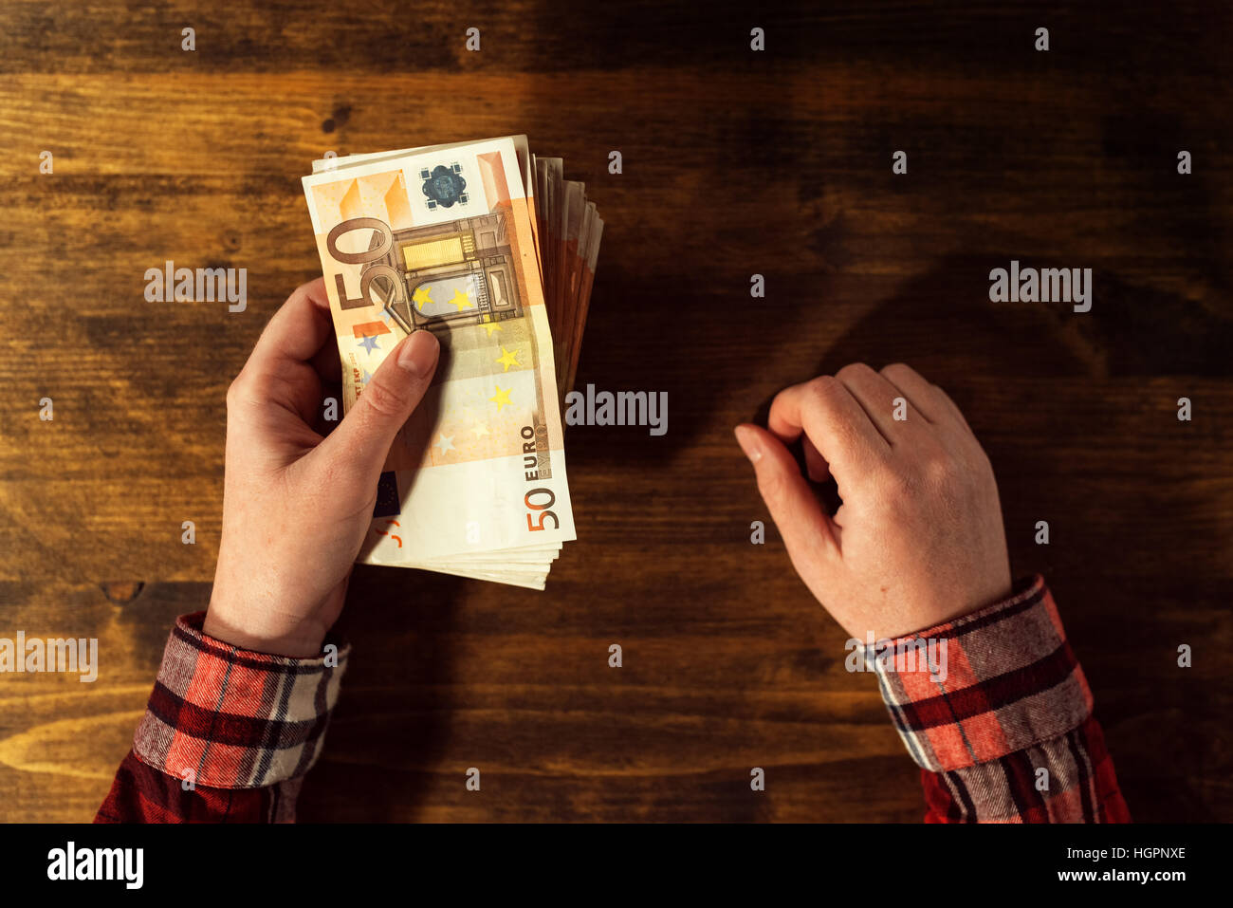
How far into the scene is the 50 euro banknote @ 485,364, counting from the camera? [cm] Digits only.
32.8

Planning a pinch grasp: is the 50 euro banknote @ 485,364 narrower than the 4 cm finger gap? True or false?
false

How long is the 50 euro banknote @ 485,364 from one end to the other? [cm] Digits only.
14.6

